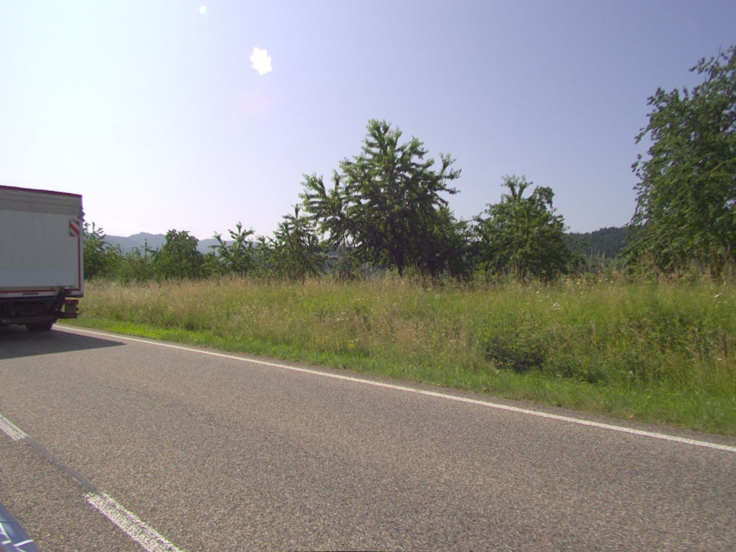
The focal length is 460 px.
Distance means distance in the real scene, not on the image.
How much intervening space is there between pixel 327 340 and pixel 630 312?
5627 millimetres

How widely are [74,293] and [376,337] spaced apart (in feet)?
24.3

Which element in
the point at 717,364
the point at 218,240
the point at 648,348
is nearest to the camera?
the point at 717,364

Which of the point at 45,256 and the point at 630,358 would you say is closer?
the point at 630,358

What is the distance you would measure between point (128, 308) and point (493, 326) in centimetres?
1469

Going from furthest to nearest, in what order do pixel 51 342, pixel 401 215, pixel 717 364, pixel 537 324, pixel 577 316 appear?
pixel 401 215, pixel 51 342, pixel 577 316, pixel 537 324, pixel 717 364

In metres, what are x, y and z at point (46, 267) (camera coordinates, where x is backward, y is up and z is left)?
(-10.30, 0.19, 7.42)

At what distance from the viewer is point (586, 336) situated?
8096mm

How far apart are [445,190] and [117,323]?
45.7 feet

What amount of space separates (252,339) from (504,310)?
223 inches

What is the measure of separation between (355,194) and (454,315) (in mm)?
12171

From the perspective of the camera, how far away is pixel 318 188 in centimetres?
1991

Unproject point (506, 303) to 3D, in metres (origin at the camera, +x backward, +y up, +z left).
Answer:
(-10.12, -0.57, -3.02)

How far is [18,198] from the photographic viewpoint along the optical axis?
989 cm

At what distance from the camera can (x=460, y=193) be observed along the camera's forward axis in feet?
67.2

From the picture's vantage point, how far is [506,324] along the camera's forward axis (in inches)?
363

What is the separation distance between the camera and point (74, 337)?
40.3ft

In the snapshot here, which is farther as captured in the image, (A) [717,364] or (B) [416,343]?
(B) [416,343]

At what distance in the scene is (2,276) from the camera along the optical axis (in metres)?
9.60

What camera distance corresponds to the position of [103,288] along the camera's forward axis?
36.9 feet

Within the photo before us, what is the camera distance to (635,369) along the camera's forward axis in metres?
6.93

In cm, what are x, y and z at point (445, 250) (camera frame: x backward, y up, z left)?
(-1941, 106, -323)

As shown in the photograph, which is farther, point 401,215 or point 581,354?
point 401,215
